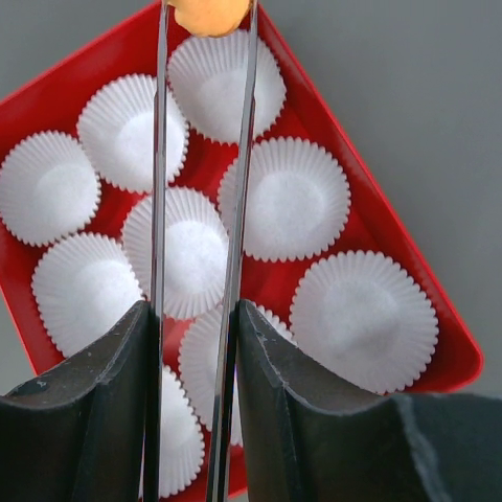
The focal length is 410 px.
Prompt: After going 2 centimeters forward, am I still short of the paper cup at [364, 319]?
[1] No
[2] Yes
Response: 2

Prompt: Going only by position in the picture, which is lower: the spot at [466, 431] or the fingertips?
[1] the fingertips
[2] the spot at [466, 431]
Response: 2

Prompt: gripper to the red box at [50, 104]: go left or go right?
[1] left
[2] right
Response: 1

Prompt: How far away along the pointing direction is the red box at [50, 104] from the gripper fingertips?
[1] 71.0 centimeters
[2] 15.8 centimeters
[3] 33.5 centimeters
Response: 2

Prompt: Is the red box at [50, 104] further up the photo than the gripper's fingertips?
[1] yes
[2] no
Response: 1

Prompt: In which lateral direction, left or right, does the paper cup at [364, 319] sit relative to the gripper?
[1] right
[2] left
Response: 1

